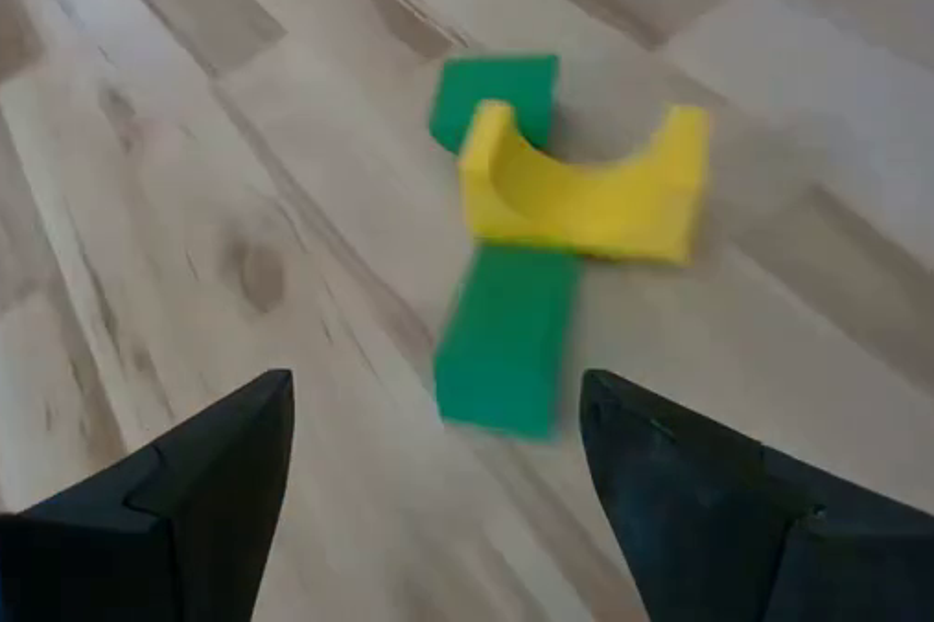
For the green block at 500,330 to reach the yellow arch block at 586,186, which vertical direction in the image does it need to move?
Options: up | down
up
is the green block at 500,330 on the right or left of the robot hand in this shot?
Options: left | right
right
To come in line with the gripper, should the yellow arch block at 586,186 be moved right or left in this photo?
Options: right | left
left
